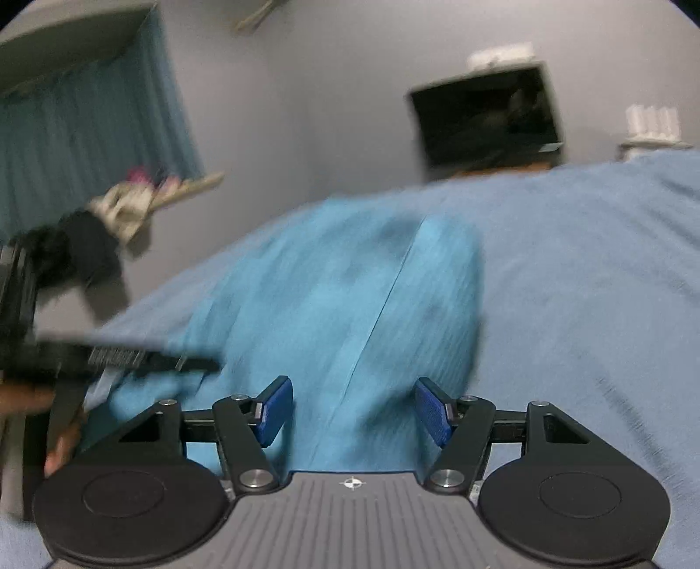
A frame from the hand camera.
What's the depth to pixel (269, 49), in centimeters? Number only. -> 193.8
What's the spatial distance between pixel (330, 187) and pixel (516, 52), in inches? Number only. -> 64.5
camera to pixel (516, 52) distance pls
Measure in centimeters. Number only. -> 117.7
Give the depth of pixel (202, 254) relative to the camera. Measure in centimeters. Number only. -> 181.3
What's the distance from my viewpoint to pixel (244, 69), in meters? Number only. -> 1.851
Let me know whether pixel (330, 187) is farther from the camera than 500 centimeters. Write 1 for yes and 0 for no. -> 0
